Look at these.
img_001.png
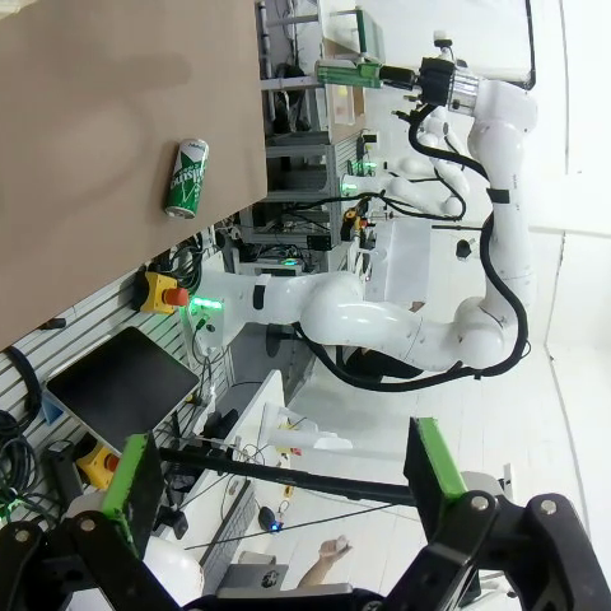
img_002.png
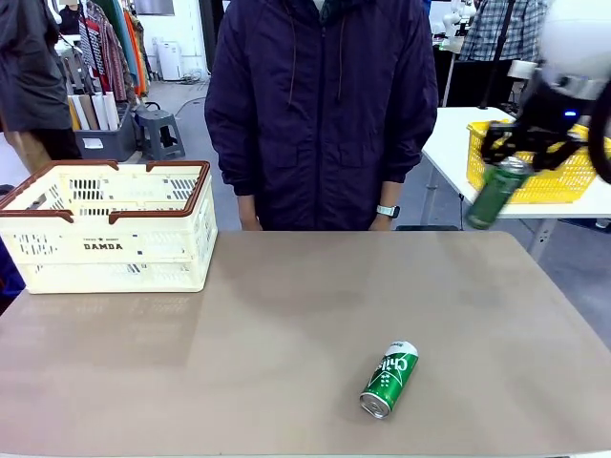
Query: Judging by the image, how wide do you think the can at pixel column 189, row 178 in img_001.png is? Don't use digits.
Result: Five centimetres
